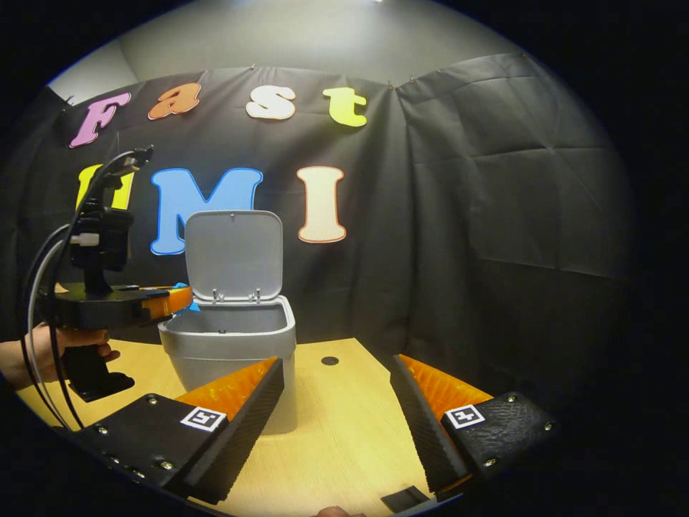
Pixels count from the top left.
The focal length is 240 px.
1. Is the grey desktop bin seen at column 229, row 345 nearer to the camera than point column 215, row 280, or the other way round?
grey desktop bin seen at column 229, row 345
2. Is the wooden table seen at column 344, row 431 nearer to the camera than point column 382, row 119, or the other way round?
wooden table seen at column 344, row 431
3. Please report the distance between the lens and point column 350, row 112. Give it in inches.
29.0
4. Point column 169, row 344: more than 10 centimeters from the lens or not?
Yes.
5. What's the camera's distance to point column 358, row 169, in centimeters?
77.1
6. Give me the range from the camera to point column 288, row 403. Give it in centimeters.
30.8
